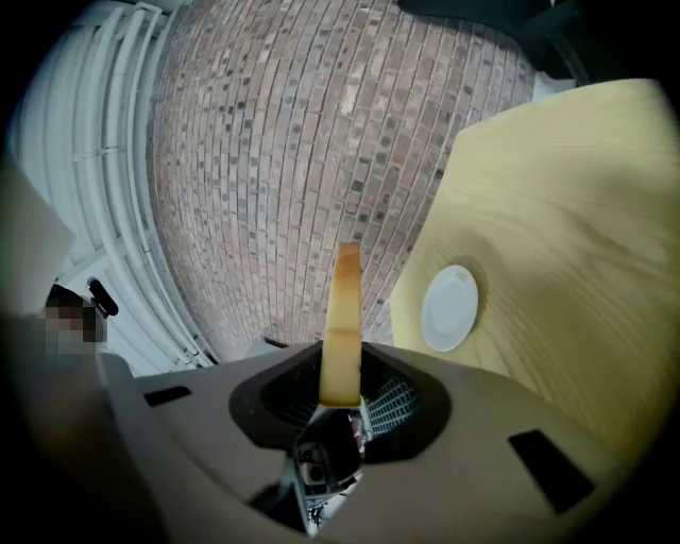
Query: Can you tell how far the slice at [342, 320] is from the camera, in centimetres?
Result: 10.2 cm
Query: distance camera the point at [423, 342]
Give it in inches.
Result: 12.3 in
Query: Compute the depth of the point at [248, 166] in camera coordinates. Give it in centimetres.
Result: 62.1 cm
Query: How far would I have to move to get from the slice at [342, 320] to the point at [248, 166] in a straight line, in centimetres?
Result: 85.7 cm
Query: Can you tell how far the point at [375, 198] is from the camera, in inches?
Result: 24.8 in
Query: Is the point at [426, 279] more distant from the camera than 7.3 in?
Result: Yes
